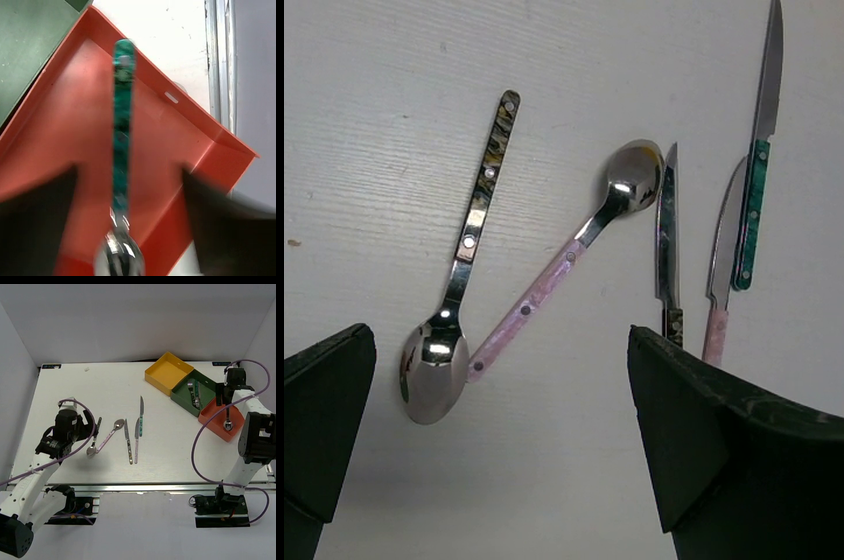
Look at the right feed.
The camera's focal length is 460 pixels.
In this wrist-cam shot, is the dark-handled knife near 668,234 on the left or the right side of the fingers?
Right

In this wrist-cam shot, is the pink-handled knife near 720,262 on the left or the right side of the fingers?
Right

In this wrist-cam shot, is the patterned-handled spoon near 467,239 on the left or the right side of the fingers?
Left

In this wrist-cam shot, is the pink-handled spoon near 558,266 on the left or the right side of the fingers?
Right

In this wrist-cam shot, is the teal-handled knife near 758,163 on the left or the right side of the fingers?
Right

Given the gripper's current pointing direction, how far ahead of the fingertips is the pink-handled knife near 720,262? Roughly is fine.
6 inches

